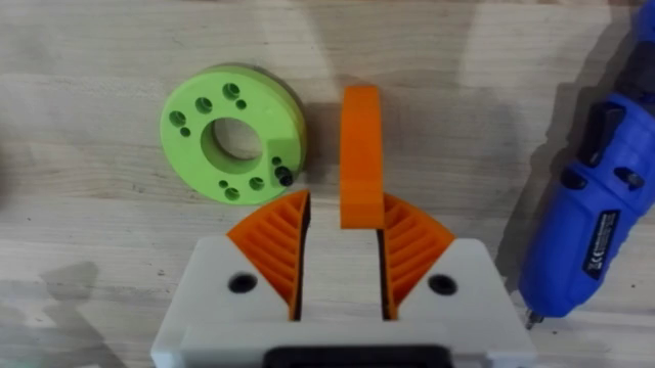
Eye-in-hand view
Would you say the surface at (423, 311) is behind the surface at (609, 50), depth-wise, from the camera's view? (yes/no)
no

From the camera's point of view, how much farther is the surface at (11, 247) than the surface at (199, 37)?
about 9 centimeters

Check: the surface at (131, 159) nearer than 10 centimeters to camera? (yes/no)
no

Now determine: the surface at (630, 97) or the surface at (88, 302), which is farther from the camera?
the surface at (88, 302)

The small dark screw @ (285, 178) — depth?
about 24 centimeters

What is the direct line distance between the small dark screw @ (285, 178) and the surface at (131, 159)?
about 11 centimeters

Now find how far the surface at (199, 37) is from the surface at (11, 247).
about 25 centimeters

